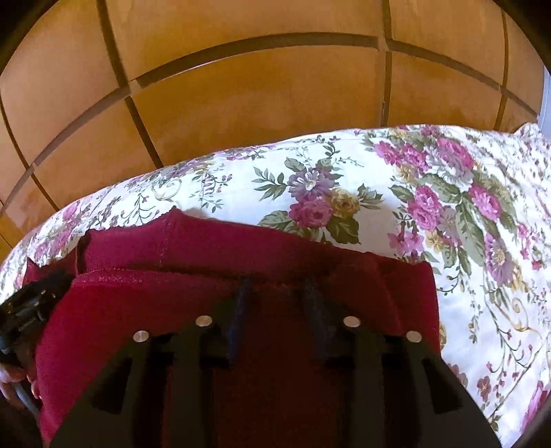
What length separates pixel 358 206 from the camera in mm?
165

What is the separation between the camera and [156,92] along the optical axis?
22.5 cm

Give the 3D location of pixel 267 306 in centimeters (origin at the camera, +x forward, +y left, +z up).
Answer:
(11.5, 0.5, -4.3)

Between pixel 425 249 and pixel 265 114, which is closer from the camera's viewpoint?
pixel 425 249

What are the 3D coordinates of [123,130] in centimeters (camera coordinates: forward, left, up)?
(25.8, 25.6, 16.8)

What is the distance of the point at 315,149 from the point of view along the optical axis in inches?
8.61

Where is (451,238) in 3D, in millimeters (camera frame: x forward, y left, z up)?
(137, -153, -7)

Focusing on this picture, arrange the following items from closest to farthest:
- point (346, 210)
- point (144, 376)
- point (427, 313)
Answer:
point (144, 376), point (427, 313), point (346, 210)

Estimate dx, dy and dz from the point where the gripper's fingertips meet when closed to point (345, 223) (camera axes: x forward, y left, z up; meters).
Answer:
(0.027, -0.053, 0.042)

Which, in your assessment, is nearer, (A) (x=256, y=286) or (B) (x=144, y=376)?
(B) (x=144, y=376)

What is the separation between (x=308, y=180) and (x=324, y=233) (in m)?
0.061

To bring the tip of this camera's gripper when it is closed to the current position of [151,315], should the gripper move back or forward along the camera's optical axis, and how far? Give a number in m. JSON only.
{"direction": "back", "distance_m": 0.025}

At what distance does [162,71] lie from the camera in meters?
0.204

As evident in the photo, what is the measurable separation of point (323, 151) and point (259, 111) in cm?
13.3

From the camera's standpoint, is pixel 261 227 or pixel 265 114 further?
pixel 265 114

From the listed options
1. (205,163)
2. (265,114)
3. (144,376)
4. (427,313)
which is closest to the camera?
(144,376)

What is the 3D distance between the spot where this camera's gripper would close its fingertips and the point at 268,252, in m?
0.024

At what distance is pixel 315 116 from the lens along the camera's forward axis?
288 millimetres

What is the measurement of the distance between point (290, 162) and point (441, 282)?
0.178 metres

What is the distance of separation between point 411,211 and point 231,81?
0.274 metres

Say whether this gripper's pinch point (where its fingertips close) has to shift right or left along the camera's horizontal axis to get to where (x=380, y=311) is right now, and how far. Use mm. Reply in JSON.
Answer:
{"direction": "right", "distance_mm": 55}

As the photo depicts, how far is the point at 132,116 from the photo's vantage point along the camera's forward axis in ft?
0.800

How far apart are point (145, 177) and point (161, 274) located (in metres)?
0.223

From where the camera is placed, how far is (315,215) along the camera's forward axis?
163 mm

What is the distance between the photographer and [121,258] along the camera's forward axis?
141 mm

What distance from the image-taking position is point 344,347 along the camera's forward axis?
66 millimetres

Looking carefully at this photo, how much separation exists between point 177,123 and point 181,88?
0.196 ft
